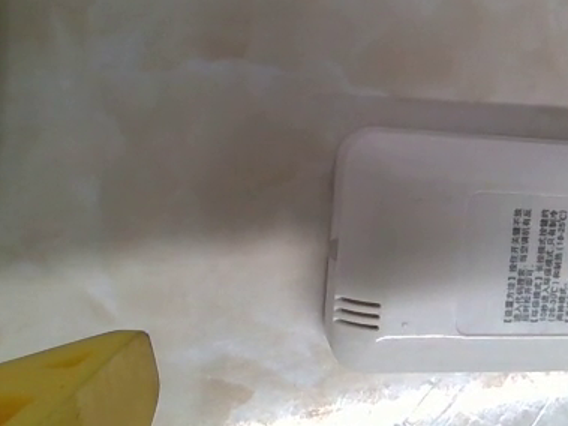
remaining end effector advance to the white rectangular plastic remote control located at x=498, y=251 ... 35mm
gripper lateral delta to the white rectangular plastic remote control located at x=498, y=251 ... right: 27mm
